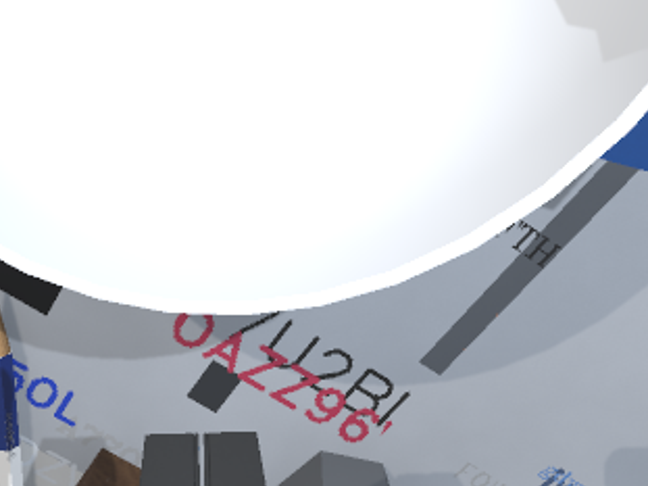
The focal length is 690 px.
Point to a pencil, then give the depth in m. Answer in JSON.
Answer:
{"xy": [7, 453], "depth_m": 0.226}

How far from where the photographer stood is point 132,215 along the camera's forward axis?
158 mm

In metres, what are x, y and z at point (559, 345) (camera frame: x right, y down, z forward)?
(0.072, 0.033, 0.228)

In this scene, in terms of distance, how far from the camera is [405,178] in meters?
0.16

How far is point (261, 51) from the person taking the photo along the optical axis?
0.19 meters

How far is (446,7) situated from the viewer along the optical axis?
17.4 centimetres

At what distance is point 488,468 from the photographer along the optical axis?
24.5 centimetres

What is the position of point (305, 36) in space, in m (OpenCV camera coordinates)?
(-0.006, -0.051, 0.186)

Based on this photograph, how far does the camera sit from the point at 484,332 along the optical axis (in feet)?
0.74

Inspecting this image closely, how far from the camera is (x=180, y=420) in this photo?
0.23m

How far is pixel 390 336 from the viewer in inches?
8.87
